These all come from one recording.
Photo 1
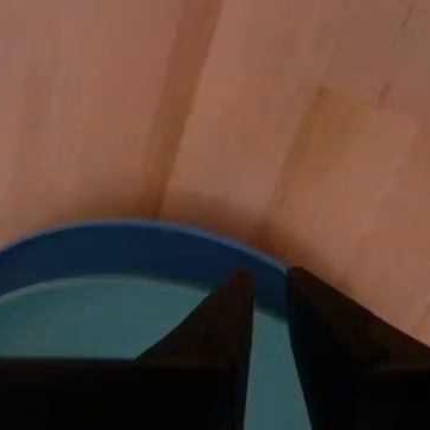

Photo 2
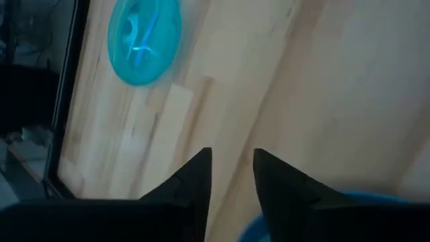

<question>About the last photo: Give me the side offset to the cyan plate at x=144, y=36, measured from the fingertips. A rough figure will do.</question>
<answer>Left: 12 centimeters.</answer>
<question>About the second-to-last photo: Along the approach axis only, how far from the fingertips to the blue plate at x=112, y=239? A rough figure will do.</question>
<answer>~5 centimeters.</answer>
